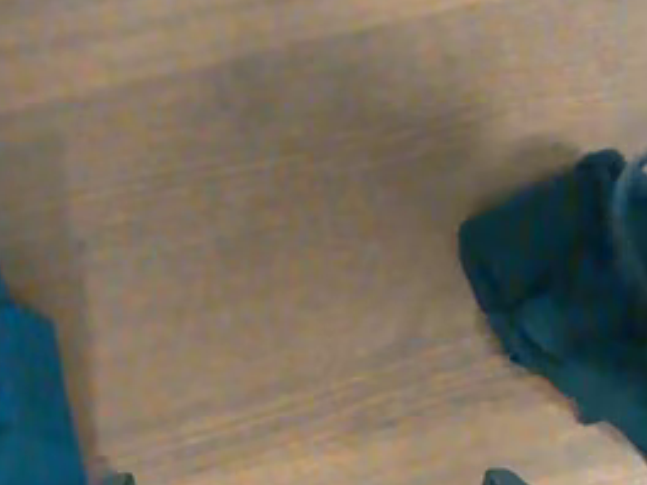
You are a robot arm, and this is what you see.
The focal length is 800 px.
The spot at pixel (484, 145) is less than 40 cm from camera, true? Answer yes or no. no
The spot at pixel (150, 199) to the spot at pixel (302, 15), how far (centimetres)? 17.2 cm
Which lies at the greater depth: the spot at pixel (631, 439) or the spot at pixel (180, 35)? the spot at pixel (180, 35)
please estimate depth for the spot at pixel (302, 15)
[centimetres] 57.2 cm
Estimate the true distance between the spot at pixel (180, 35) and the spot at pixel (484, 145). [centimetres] 23.0 cm
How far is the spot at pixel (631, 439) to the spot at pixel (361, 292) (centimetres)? 18.8 cm
